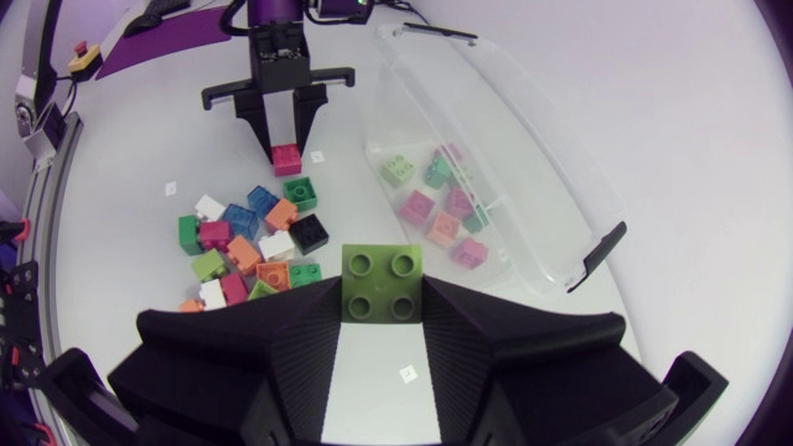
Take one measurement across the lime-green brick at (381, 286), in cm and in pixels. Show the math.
Physical span ≈ 2.9 cm
Edges: (381, 245), (381, 323)
Apparent span = 323 − 245 = 78 px
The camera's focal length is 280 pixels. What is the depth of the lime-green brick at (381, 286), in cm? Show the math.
Depth = focal length × physical span / apparent span = 280 × 2.9 / 78 = 10.4 cm
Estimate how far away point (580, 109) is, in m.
0.44
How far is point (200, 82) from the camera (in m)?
0.37
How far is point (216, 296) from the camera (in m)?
0.21
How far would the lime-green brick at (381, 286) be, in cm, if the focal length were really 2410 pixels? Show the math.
Depth = focal length × physical span / apparent span = 2410 × 2.9 / 78 = 89.6 cm
